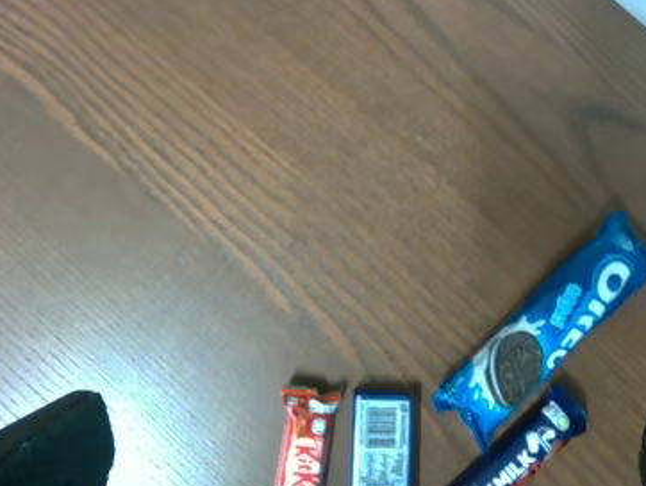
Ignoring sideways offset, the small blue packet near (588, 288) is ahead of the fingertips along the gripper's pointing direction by 10 inches.
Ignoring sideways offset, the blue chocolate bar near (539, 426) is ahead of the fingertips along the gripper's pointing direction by 9 inches.
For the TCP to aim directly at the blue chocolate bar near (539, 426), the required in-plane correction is 4 inches to the right and 9 inches down.
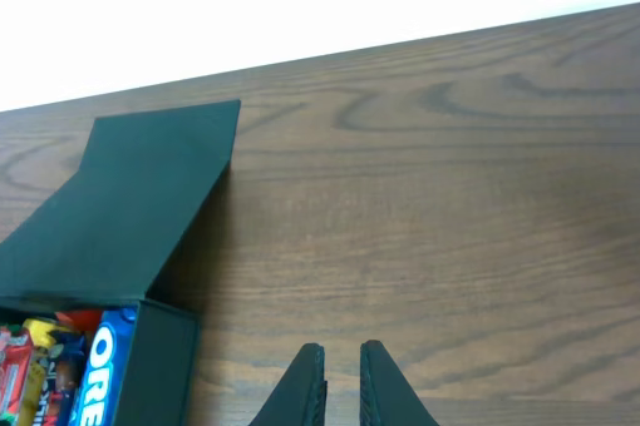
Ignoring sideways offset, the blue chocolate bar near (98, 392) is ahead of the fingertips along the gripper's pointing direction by 5 inches.
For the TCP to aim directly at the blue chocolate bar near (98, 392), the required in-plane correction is 7 inches to the left and 6 inches down.
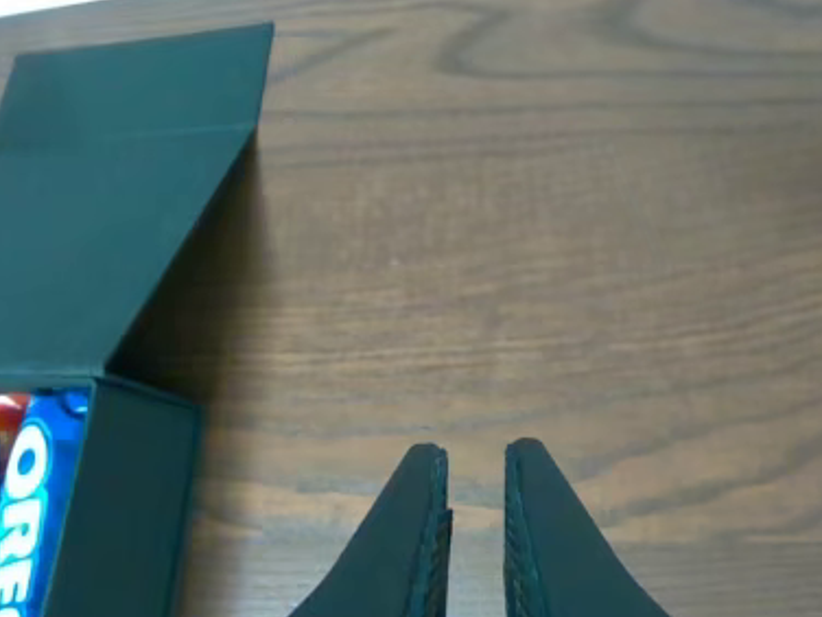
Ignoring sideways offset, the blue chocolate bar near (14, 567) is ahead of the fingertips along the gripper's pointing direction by 5 inches.
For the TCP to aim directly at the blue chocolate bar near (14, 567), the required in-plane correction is 7 inches to the left and 6 inches down.
